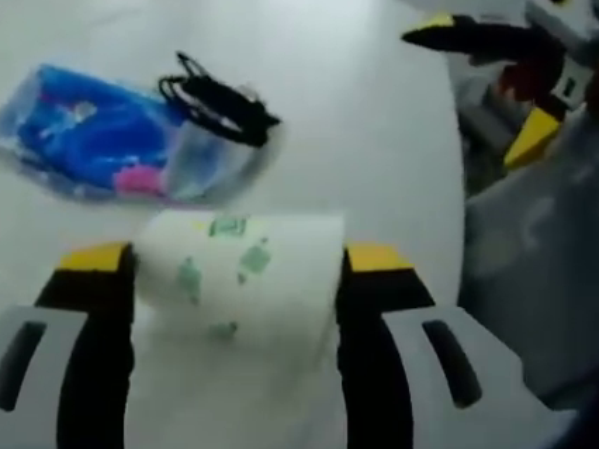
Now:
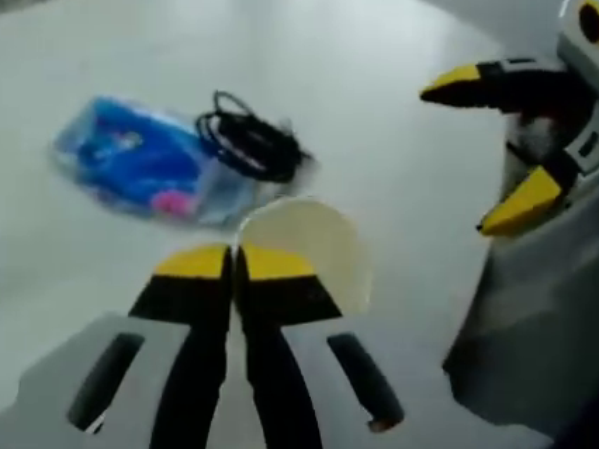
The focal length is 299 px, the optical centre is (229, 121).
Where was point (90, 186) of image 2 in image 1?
[38, 173]
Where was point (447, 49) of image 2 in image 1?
[387, 25]
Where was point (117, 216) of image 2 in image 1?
[74, 204]
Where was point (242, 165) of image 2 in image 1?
[218, 127]
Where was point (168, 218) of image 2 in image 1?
[135, 199]
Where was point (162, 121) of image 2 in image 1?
[117, 86]
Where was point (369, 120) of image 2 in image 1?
[324, 85]
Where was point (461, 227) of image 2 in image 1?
[434, 182]
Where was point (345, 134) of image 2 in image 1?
[304, 99]
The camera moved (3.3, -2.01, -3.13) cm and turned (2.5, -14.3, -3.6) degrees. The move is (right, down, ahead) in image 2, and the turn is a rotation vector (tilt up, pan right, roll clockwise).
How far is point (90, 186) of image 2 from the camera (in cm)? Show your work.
Same point in image 1: (38, 173)
Lens distortion: too large to triangulate
Depth ≈ 25.4 cm
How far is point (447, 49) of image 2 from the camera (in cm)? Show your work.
Same point in image 1: (387, 25)
Lens distortion: too large to triangulate
Depth ≈ 70.7 cm
